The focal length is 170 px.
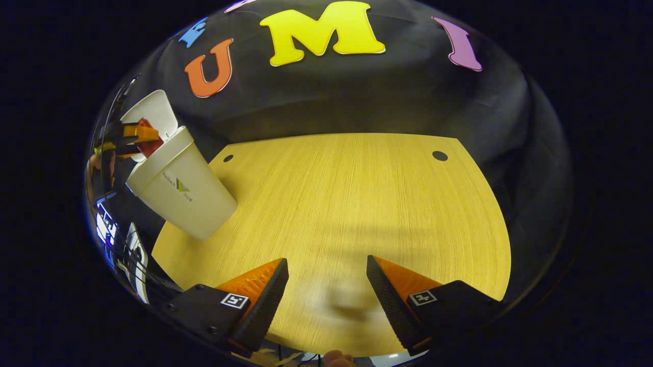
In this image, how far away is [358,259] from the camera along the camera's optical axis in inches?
10.58

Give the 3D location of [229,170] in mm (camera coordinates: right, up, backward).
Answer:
(-376, 77, -544)

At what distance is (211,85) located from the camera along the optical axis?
406 millimetres

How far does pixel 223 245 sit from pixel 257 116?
52.9cm

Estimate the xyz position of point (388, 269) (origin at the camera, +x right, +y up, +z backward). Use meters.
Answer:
(0.051, -0.077, -0.114)

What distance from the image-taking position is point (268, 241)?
32.1 cm

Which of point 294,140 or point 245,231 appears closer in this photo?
point 245,231

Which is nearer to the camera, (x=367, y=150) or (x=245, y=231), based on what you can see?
(x=245, y=231)

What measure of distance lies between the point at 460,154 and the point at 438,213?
1.027 ft

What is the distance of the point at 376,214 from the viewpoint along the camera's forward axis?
331mm

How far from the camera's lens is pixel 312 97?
460 mm

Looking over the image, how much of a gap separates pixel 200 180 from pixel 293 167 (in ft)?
0.900

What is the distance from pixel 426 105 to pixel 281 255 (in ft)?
2.061

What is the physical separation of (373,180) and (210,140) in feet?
2.691

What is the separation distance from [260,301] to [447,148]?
2.109 ft

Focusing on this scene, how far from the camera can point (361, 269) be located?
0.831ft

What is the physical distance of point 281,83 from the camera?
0.420 meters

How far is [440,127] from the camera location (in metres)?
0.459

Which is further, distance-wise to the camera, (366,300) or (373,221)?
(373,221)

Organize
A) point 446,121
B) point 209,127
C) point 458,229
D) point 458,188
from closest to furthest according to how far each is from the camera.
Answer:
point 458,229, point 458,188, point 446,121, point 209,127

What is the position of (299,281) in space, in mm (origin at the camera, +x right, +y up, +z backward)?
(-53, -195, -251)

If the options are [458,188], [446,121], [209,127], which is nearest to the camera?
[458,188]

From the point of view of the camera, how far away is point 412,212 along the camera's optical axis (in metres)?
0.316
